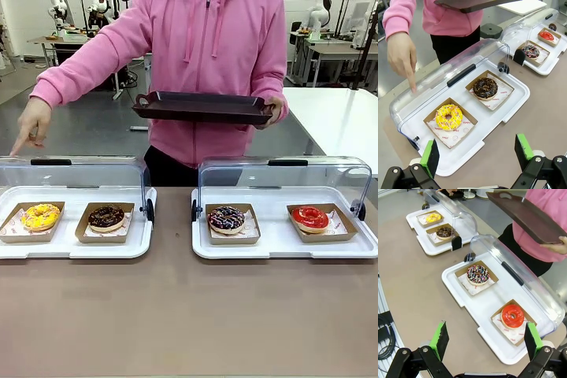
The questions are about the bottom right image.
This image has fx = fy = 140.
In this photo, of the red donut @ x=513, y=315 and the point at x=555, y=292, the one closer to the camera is the red donut @ x=513, y=315.
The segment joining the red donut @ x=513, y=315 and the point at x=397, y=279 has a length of 514 mm.
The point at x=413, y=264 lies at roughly 631 mm from the camera.
